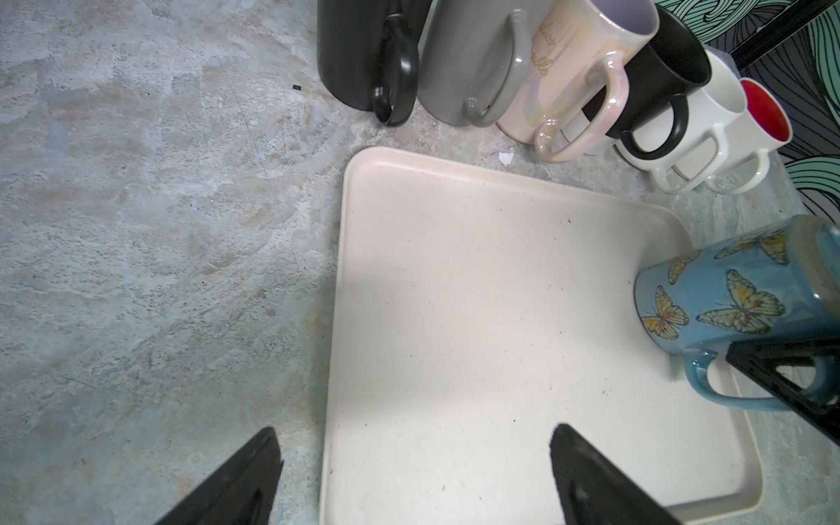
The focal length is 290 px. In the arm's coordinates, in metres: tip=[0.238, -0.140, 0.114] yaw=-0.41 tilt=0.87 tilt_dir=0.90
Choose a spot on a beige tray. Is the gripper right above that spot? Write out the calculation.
Beige tray: pixel (454, 272)
Spot straight below the gripper: (366, 410)
Gap right in the picture ~ 0.067 m
Gap up in the picture ~ 0.094 m
Picture right, in the arm's axes = (cos(yaw), sin(yaw)) = (cos(-0.41), sin(-0.41)) = (0.917, -0.399)
Picture up, in the arm's axes = (-sin(yaw), cos(yaw)) = (0.399, 0.917)
Move = gap right * picture right + gap up * picture up = 0.067 * (0.917, -0.399) + 0.094 * (0.399, 0.917) = (0.099, 0.059) m
New position = tip + move = (0.238, -0.140) + (0.099, 0.059) = (0.337, -0.081) m
Length of the move = sqrt(0.099**2 + 0.059**2) = 0.115 m
Lined up (within 0.02 m)? 0.115 >= 0.02, so no
